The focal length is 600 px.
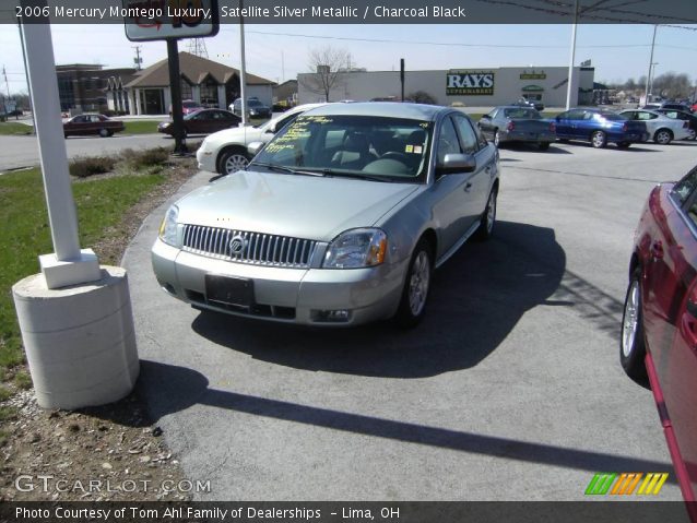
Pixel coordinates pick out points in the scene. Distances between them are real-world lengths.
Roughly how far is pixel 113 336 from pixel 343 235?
157 cm

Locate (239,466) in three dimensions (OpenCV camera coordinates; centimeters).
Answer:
(-55, 104, 304)

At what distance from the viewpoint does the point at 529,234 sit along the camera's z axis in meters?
8.13

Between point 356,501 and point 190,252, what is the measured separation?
7.32 ft

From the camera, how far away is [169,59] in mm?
15833

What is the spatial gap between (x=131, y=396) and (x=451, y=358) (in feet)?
7.09

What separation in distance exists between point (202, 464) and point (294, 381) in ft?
3.19

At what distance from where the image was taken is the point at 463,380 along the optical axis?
3.95m

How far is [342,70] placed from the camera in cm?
7127

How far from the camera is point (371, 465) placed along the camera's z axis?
305cm

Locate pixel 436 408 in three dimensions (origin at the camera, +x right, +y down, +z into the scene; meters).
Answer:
(0.53, 0.89, 3.59)

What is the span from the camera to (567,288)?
588 cm

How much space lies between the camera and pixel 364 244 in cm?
402

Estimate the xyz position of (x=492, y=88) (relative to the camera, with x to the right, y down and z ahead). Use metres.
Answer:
(18.01, -21.64, 74.96)

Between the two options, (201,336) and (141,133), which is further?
(141,133)

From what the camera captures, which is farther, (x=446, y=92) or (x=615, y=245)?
(x=446, y=92)

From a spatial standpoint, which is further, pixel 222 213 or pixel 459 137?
pixel 459 137

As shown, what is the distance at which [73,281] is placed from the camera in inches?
135

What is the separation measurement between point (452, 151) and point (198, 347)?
121 inches

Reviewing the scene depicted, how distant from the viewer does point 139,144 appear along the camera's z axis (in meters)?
27.6

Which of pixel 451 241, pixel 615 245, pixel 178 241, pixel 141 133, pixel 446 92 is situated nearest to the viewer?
pixel 178 241

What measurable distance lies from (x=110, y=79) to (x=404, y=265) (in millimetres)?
85657

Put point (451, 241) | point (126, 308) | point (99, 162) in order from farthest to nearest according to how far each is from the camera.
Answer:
1. point (99, 162)
2. point (451, 241)
3. point (126, 308)
